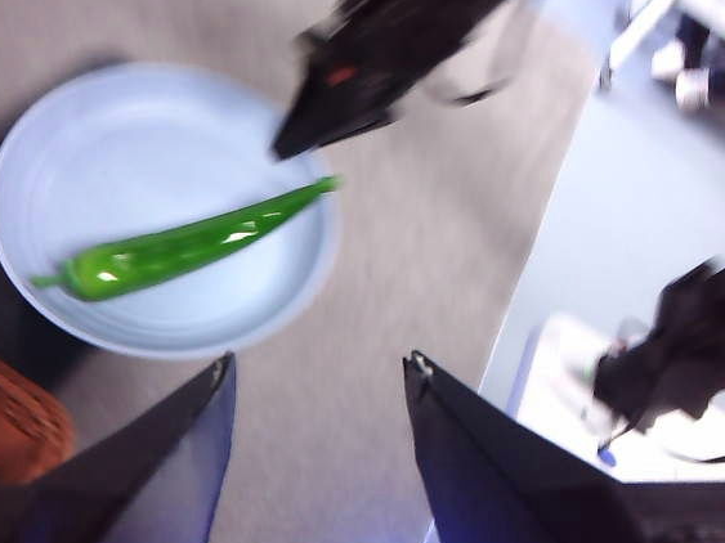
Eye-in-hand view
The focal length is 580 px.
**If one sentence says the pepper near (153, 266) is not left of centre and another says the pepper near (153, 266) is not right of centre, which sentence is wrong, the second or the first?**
the first

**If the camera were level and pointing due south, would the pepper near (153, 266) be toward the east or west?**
east

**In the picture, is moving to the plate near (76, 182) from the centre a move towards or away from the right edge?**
away from

